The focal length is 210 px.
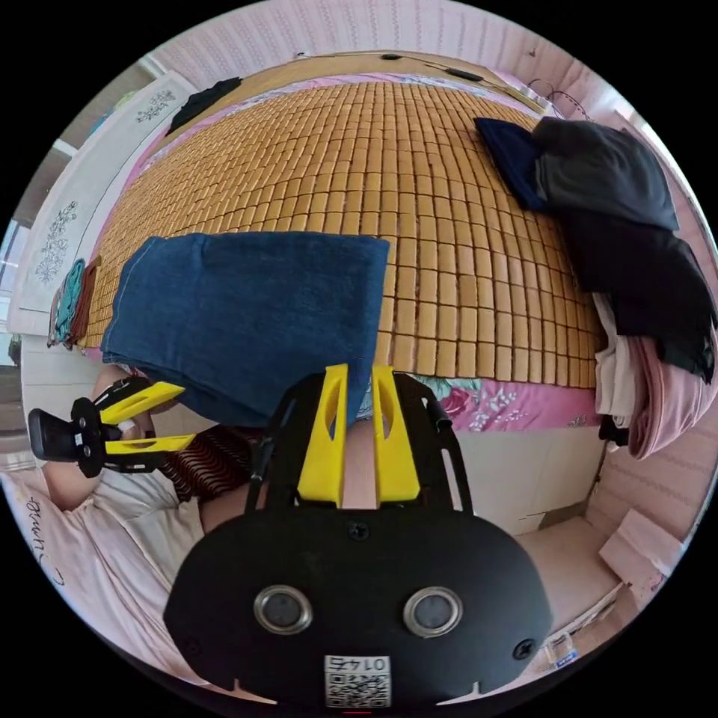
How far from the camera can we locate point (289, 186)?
10.59 inches

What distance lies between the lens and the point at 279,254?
24.1cm

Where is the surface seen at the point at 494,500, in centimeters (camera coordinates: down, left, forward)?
(65.1, -64.7, 76.9)

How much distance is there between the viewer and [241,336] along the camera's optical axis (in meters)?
0.25

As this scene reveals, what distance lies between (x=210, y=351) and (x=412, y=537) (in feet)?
1.07

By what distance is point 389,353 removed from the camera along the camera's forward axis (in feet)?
0.82

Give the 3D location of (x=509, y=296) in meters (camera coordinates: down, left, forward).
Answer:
(-0.094, -0.201, 0.233)

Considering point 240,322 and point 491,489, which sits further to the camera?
point 491,489

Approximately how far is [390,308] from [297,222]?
19.7cm

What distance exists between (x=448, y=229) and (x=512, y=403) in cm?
25.3

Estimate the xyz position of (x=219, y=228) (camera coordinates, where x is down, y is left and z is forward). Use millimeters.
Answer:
(-256, 264, 288)

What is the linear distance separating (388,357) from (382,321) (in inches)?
1.74

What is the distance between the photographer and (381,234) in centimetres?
25.1

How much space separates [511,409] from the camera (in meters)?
0.24

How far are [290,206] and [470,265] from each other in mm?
287

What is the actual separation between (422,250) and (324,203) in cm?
16.7

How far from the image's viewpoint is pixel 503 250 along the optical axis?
23.4 cm

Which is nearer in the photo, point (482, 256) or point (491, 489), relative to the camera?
point (482, 256)

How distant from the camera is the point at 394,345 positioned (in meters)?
0.25

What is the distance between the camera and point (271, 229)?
27.0 cm
